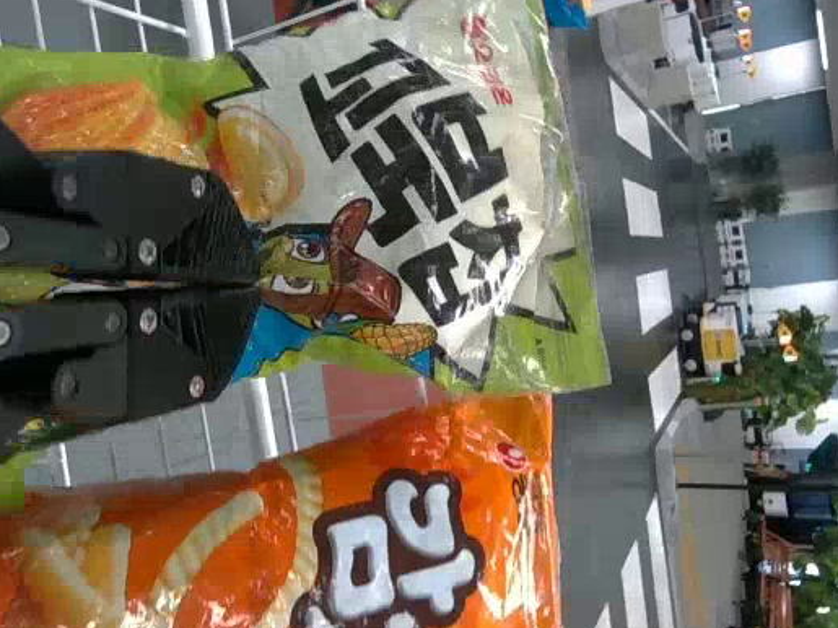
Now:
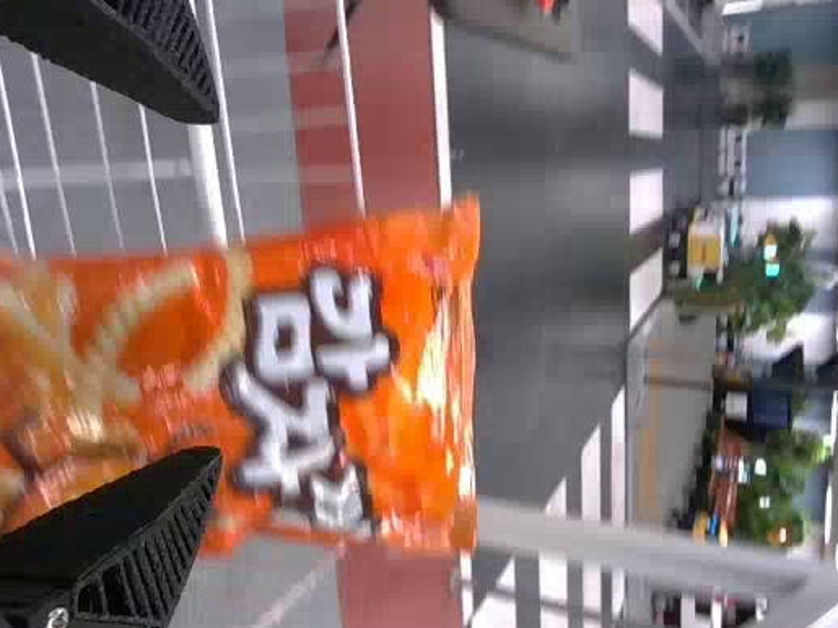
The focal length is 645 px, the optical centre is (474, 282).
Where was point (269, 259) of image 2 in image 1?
[338, 476]
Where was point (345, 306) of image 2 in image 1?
[425, 521]
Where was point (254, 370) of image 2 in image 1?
[330, 609]
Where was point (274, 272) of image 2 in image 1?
[344, 491]
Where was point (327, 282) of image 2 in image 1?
[403, 494]
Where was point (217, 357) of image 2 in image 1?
[288, 601]
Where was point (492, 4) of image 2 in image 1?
hidden
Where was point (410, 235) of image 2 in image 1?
[483, 425]
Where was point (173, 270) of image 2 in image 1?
[236, 504]
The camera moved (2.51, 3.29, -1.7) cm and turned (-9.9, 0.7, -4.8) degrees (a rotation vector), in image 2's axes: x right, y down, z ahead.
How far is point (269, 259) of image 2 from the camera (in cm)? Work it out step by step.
Same point in image 1: (338, 476)
Lens distortion: small
Corrected for the turn = (338, 476) rotated by (9.9, -0.7, 4.8) degrees = (324, 348)
Disparity in y = 348 - 259 = 89 px
Pixels from centre = 348 - 282 = 66 px
Depth = (focal length * move down - pixels from centre * move ahead) / disparity = (645 * 3.29 - 66 * (-1.7)) / 89 = (2122.05 - (-112.2)) / 89 = 2234.25 / 89 = 25.1 cm
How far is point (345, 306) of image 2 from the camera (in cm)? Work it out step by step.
Same point in image 1: (425, 521)
Lens distortion: small
Corrected for the turn = (425, 521) rotated by (9.9, -0.7, 4.8) degrees = (405, 396)
Disparity in y = 396 - 306 = 90 px
Pixels from centre = 396 - 282 = 114 px
Depth = (focal length * move down - pixels from centre * move ahead) / disparity = (645 * 3.29 - 114 * (-1.7)) / 90 = (2122.05 - (-193.8)) / 90 = 2315.85 / 90 = 25.7 cm
